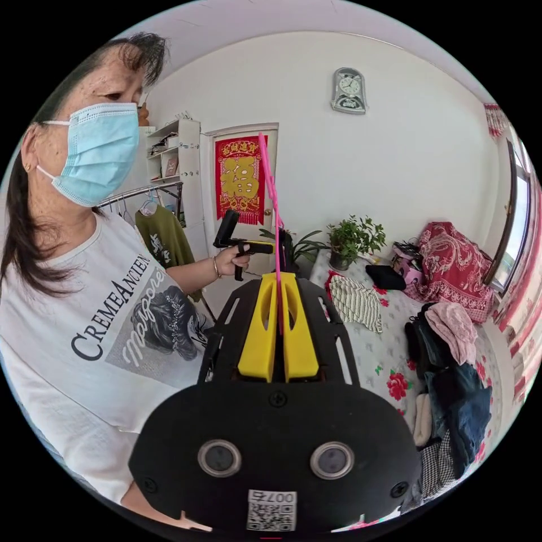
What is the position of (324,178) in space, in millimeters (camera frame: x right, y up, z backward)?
(448, 857, -1160)

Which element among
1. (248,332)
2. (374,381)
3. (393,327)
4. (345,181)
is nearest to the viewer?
(248,332)

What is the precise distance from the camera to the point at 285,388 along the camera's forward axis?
48mm

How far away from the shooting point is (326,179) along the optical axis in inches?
45.68

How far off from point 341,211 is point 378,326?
3.298ft

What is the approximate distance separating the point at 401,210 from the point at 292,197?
3.333 feet

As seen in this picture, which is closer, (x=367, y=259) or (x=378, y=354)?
(x=378, y=354)

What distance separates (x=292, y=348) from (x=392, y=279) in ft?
4.51

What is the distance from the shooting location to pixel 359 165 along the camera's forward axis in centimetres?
99.5

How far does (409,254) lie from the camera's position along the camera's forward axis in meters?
1.05

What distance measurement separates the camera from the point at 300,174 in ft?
3.95

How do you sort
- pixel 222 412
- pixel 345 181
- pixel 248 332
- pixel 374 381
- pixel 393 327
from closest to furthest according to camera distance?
pixel 222 412, pixel 248 332, pixel 374 381, pixel 393 327, pixel 345 181

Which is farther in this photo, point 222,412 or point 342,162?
point 342,162

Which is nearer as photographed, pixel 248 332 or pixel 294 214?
pixel 248 332

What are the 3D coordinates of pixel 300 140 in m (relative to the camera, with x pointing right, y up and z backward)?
(0.238, 1.175, -1.032)

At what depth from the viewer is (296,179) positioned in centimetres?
124.2

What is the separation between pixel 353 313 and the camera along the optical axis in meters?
0.79

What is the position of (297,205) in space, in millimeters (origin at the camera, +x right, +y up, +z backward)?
(228, 677, -1372)

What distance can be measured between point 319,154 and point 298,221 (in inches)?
25.41

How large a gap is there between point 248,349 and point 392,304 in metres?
1.26

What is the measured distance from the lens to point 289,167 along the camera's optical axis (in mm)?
1201

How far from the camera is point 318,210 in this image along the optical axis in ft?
4.38

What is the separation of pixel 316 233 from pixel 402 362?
1.23 m
